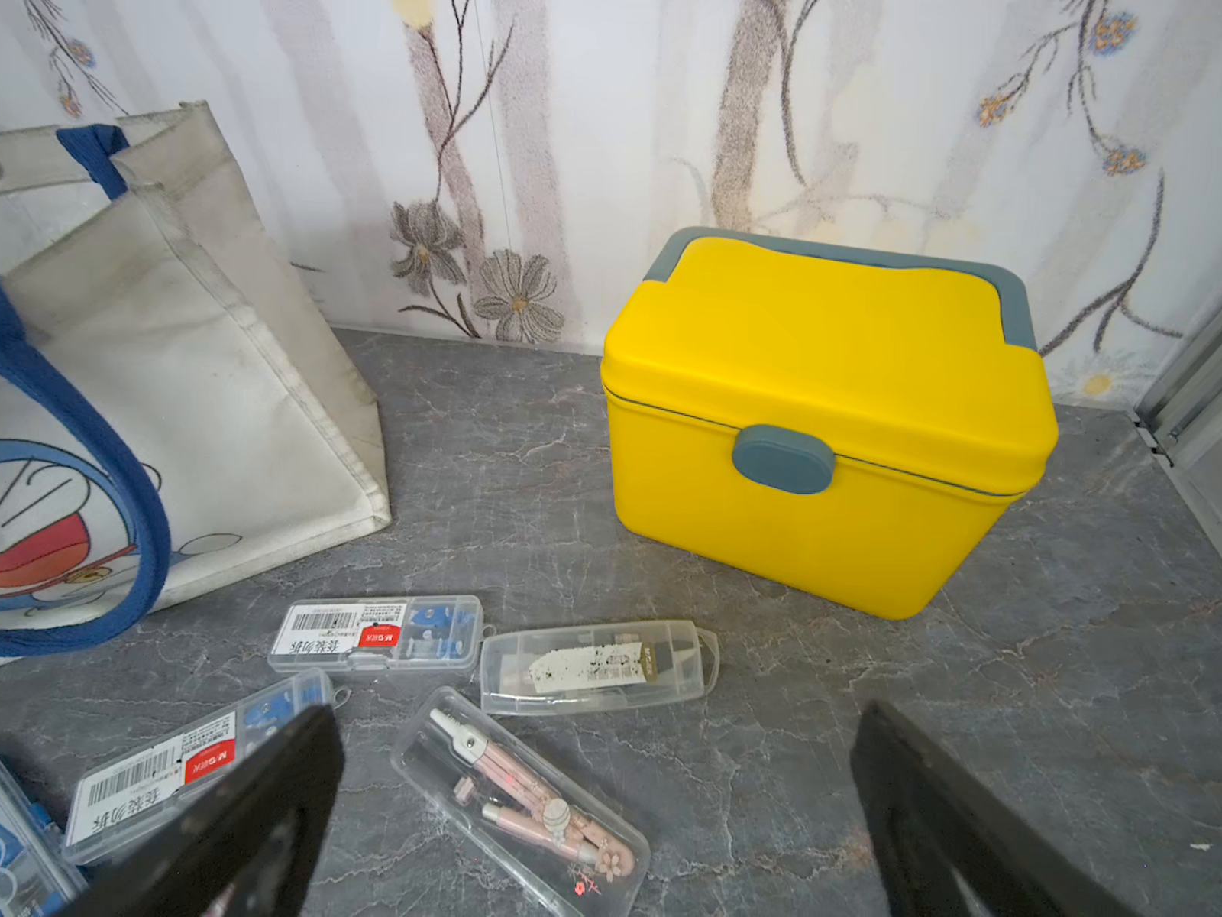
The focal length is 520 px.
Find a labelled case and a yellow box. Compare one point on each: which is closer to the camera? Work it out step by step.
Labelled case: at (589, 666), depth ≈ 29.7 cm
Yellow box: at (833, 412), depth ≈ 23.6 cm
Comparison: 23.6 < 29.7
Closer: yellow box
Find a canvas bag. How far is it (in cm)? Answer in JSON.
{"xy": [8, 485], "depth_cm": 23.3}
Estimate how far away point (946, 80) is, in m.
0.347
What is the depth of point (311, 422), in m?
0.317
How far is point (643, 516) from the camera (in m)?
0.350
